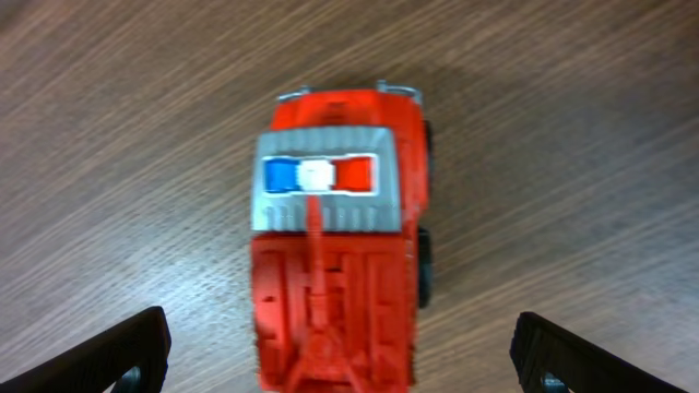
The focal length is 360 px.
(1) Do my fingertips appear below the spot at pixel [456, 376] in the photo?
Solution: no
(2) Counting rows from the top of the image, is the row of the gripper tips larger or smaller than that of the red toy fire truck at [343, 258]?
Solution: larger
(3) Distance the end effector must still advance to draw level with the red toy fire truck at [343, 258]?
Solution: 0.7 centimeters
